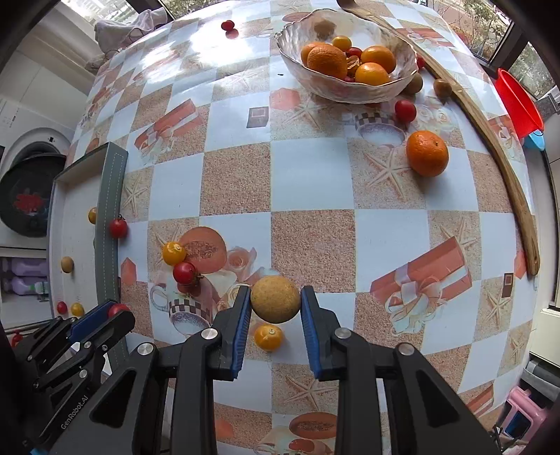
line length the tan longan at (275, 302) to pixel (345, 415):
0.066 m
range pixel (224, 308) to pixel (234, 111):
0.187 m
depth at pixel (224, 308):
0.173 m
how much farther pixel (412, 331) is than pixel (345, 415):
0.102 m
